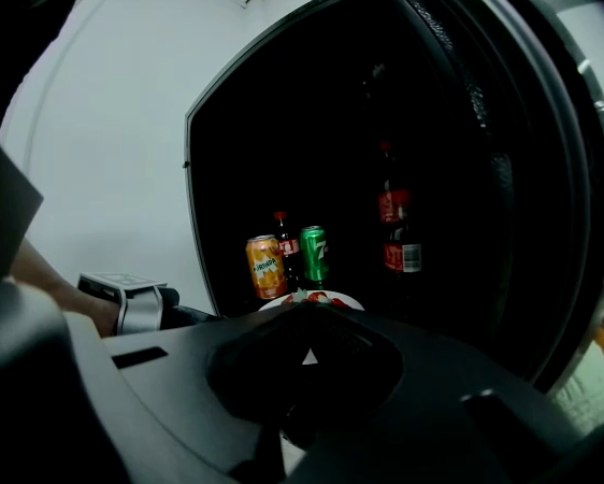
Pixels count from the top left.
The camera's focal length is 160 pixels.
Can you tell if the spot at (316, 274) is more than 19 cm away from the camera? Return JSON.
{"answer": true}

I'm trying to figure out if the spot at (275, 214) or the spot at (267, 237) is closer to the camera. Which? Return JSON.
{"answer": "spot at (267, 237)"}

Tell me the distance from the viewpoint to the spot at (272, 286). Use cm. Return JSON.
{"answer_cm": 27.5}

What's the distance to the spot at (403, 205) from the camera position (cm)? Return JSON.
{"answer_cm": 15.5}

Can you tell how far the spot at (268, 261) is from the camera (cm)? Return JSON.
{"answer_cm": 26.8}

